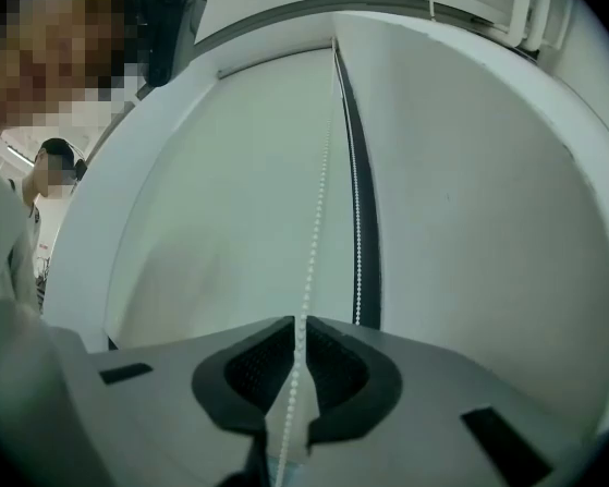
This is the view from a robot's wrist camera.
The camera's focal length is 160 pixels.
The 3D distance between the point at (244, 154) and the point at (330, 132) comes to 20 cm.
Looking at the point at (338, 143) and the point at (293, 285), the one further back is the point at (338, 143).
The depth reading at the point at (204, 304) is 25 cm.
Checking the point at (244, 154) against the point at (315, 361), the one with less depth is the point at (315, 361).
